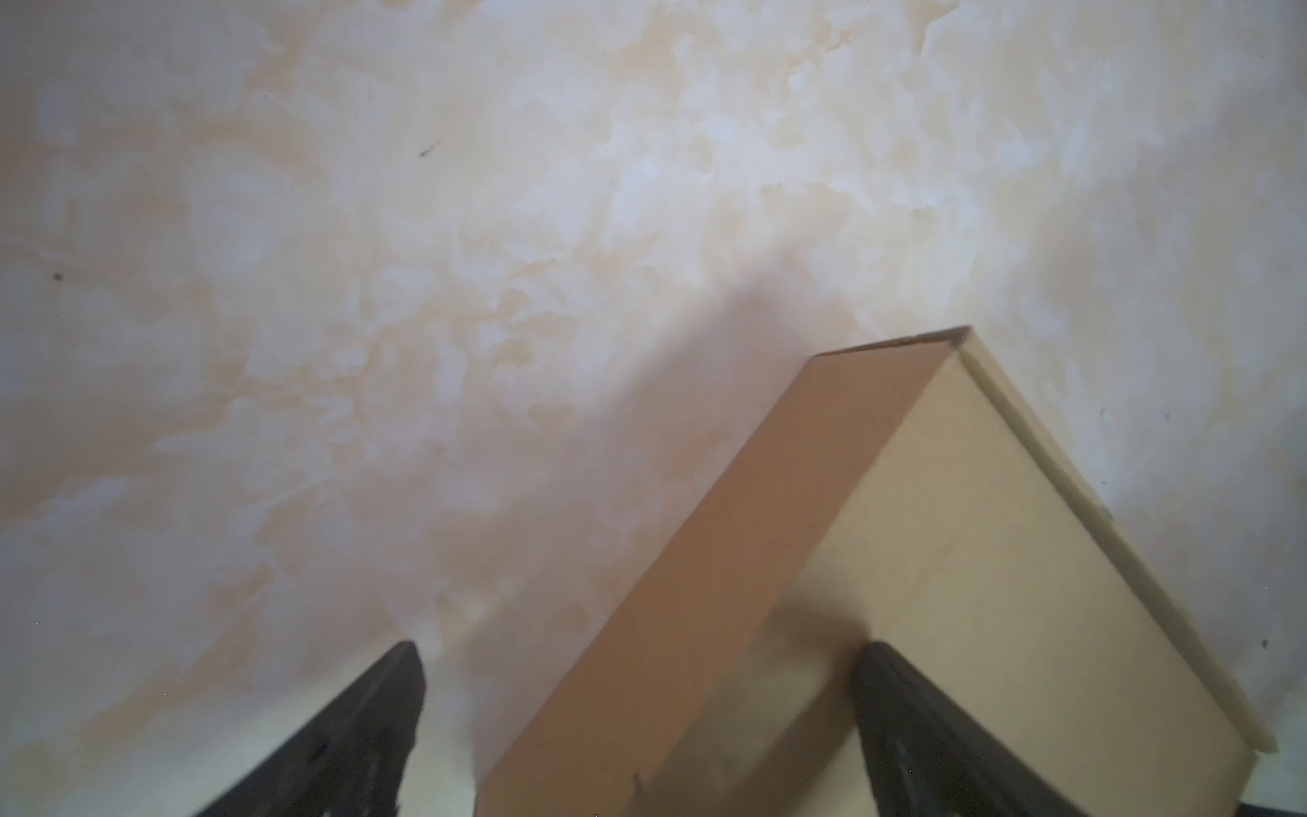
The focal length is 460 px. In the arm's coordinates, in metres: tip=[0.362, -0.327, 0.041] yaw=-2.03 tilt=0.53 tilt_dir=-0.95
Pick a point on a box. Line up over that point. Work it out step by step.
Box: at (900, 517)
Spot straight below the gripper: (597, 601)
Gap right in the image ≈ 0.055 m
Gap up in the image ≈ 0.029 m
Image right, in the arm's axes = (cos(yaw), sin(yaw)) = (cos(-2.03), sin(-2.03)) = (-0.443, -0.896)
Image up, in the arm's axes = (-sin(yaw), cos(yaw)) = (0.896, -0.443)
Move = gap right × image right + gap up × image up = 0.055 × (-0.443, -0.896) + 0.029 × (0.896, -0.443) = (0.002, -0.062) m
Goal = tip + move = (0.362, -0.327) + (0.002, -0.062) = (0.364, -0.389) m
Length of the move = √(0.002² + (-0.062)²) = 0.062 m
Lined up before moving (within 0.02 m)? 0.062 ≥ 0.02, so no
